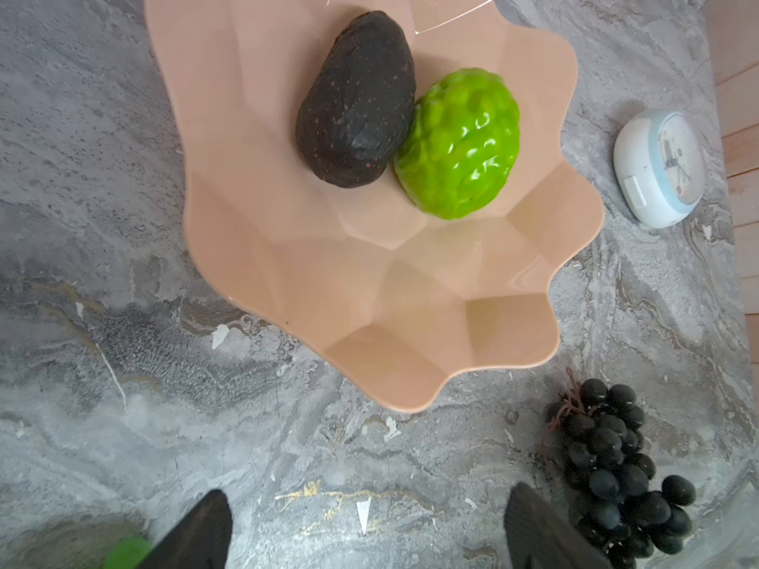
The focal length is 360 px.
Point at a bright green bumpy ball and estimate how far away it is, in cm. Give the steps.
Location: (460, 148)
Opposite edges: (412, 125), (513, 162)
Size in pixels = √((513 - 412)² + (162 - 125)²) = 108 px
True size ≈ 5.9 cm
Distance = focal length × true size / size in pixels = 360 × 5.9 / 108 = 19.7 cm
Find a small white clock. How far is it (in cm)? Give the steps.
Location: (658, 153)
Opposite edges: (640, 114), (680, 219)
Size in pixels = √((680 - 640)² + (219 - 114)²) = 112 px
True size ≈ 10.1 cm
Distance = focal length × true size / size in pixels = 360 × 10.1 / 112 = 32.5 cm
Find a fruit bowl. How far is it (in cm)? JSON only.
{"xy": [411, 296], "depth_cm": 22.0}
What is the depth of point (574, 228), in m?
0.229
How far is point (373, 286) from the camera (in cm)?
21.4
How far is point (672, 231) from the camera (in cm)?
39.4
